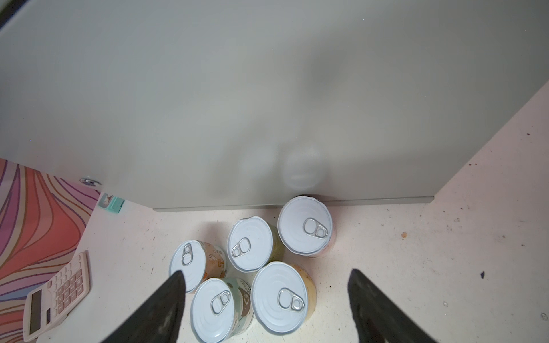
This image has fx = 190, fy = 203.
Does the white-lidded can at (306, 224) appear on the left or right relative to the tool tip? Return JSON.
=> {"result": "right"}
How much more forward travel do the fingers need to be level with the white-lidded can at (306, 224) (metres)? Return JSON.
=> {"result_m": 0.140}
